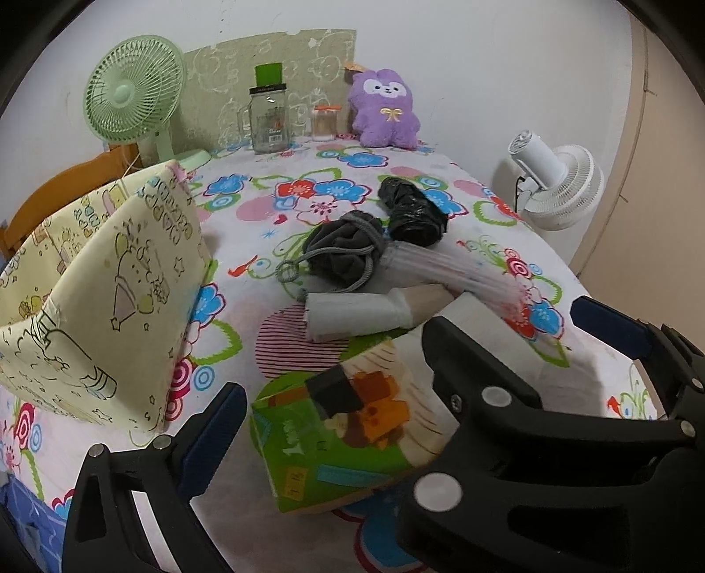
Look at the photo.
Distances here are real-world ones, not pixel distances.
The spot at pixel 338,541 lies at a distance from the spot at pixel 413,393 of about 78 mm.
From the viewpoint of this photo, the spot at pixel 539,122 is 549 mm away.
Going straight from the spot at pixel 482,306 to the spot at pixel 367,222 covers 97 mm.
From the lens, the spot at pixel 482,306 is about 160 mm away.
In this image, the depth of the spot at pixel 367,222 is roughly 187 mm.
